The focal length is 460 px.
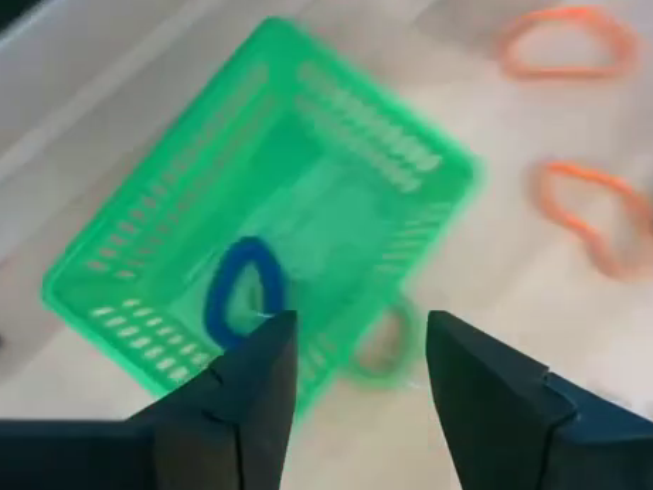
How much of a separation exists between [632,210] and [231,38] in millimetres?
242

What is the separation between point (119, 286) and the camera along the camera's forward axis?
21.5 cm

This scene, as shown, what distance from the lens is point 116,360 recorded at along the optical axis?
0.175 meters

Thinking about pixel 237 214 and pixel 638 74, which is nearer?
pixel 237 214

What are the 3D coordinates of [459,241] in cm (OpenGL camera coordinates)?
(7.1, 0.2, -24.7)

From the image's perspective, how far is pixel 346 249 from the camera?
9.49 inches

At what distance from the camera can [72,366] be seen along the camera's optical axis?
0.753ft

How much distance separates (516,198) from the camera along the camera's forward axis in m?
0.252

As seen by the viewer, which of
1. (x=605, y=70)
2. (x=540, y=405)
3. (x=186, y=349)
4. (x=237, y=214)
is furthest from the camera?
(x=605, y=70)

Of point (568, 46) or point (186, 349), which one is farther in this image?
point (568, 46)

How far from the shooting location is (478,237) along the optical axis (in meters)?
0.248

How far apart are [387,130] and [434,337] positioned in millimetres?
130

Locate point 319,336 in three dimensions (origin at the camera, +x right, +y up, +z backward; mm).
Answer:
(-4, -45, -228)

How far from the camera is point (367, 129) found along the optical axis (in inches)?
8.48

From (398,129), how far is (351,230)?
0.203 ft

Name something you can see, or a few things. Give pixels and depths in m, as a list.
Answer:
- green basket (272, 235): 0.239 m
- green coil (385, 340): 0.238 m

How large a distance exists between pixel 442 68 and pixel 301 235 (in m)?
0.125

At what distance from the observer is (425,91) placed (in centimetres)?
25.8
